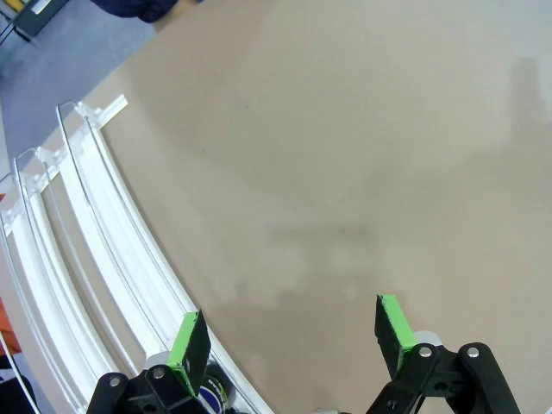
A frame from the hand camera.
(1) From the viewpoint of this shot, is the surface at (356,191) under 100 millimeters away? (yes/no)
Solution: no
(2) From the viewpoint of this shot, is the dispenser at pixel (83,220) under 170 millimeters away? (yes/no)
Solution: no
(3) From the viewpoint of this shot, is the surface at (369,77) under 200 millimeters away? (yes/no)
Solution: no
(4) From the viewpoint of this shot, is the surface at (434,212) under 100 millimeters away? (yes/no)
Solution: no
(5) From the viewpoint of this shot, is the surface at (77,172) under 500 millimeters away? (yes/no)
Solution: yes
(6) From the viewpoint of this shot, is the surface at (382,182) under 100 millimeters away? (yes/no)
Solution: no
